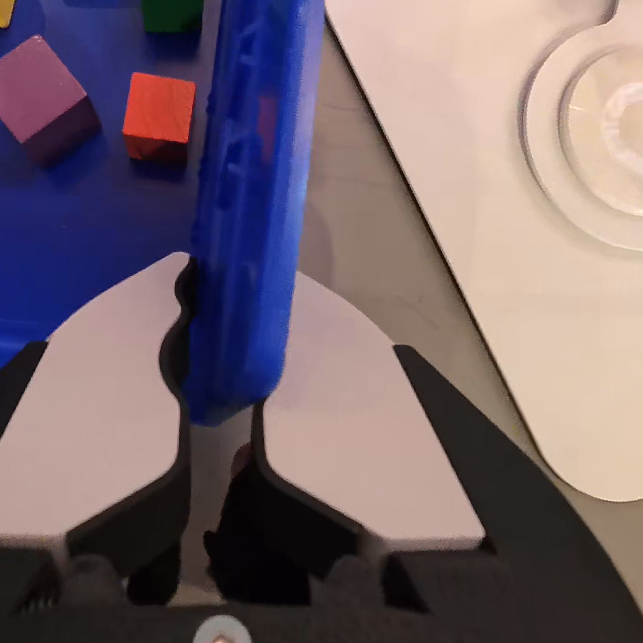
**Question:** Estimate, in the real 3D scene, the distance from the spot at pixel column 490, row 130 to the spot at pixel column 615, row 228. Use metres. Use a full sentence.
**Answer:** Going straight from the spot at pixel column 490, row 130 to the spot at pixel column 615, row 228 covers 0.06 metres.

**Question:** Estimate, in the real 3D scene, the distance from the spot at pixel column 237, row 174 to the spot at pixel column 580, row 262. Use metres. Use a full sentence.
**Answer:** Going straight from the spot at pixel column 237, row 174 to the spot at pixel column 580, row 262 covers 0.15 metres.

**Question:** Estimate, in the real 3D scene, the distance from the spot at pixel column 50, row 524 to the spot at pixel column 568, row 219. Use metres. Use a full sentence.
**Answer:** Going straight from the spot at pixel column 50, row 524 to the spot at pixel column 568, row 219 covers 0.19 metres.

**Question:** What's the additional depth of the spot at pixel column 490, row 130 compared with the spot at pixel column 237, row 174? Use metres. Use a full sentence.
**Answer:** Seen from the camera, the spot at pixel column 490, row 130 lies further off than the spot at pixel column 237, row 174 by about 0.10 metres.

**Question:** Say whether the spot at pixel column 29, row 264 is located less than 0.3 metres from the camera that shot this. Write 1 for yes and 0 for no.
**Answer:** 1

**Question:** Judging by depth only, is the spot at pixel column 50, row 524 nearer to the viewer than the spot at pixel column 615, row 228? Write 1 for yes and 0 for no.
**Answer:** 1

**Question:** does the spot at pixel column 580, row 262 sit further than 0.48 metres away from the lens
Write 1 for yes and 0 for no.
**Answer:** 0

